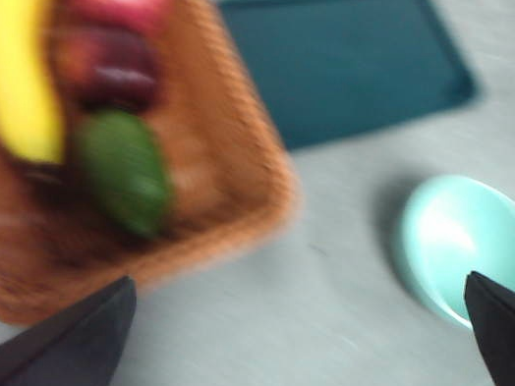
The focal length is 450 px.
Query: As seen in the picture, which way should the gripper move horizontally to close the gap between itself and the wicker basket at <231, 153>?
a) left
b) right
Result: a) left
Query: On which side of the avocado do the gripper's jaws appear in the photo, left or right?
a) right
b) left
Result: a) right
